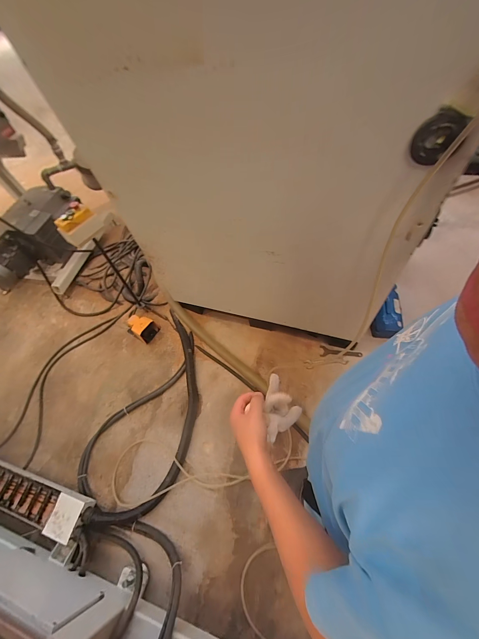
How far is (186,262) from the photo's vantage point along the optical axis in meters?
1.30

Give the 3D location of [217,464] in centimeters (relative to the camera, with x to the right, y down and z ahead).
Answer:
(-11.5, 76.5, 136.6)

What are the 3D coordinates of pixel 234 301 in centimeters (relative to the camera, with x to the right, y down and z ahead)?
(-3.1, -10.1, 147.2)

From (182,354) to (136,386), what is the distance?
1.107 ft

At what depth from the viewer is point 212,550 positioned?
1.19 meters

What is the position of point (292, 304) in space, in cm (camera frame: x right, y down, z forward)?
(27.0, -7.9, 132.8)

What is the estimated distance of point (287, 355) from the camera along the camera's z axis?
5.277ft

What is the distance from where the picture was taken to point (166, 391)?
158.7 cm

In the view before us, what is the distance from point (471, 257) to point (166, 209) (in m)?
1.96

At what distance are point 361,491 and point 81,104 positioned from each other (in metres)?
1.12

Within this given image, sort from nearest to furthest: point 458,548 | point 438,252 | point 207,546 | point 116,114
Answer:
point 458,548 → point 116,114 → point 207,546 → point 438,252

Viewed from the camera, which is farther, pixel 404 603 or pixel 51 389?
pixel 51 389

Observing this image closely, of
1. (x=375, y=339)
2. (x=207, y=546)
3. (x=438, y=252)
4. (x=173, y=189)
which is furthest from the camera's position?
(x=438, y=252)

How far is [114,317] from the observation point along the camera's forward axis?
1.84m

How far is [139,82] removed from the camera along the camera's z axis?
2.102 feet

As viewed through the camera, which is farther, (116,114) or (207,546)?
(207,546)

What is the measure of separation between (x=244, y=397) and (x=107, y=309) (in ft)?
5.51

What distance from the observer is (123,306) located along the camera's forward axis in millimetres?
1853

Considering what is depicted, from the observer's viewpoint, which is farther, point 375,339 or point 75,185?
point 75,185

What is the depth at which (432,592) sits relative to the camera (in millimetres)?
145

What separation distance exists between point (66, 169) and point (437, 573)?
7.663 feet

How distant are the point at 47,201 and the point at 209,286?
1376 mm

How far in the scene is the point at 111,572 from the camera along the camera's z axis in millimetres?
1152
